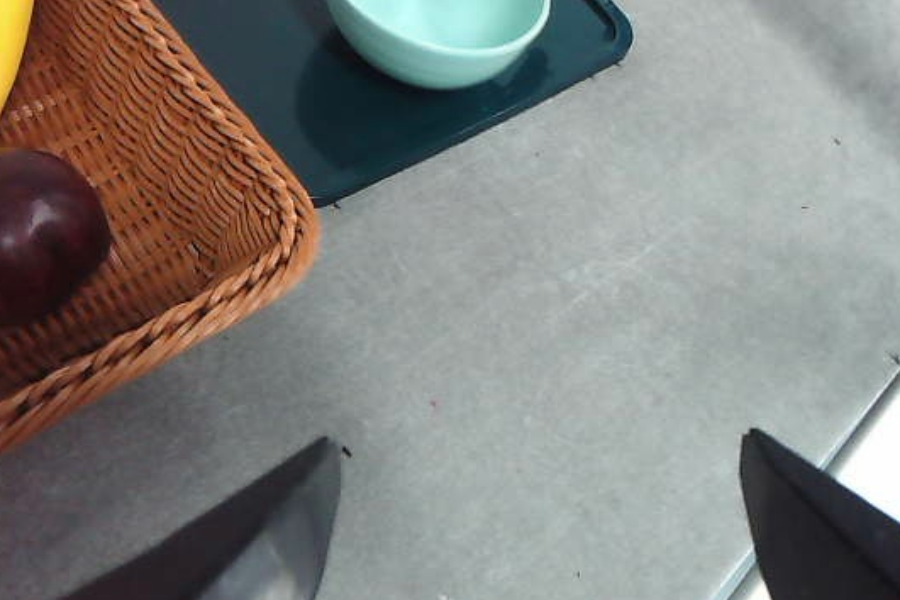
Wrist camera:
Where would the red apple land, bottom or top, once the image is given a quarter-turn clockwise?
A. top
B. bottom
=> A
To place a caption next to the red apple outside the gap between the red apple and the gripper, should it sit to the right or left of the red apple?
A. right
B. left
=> B
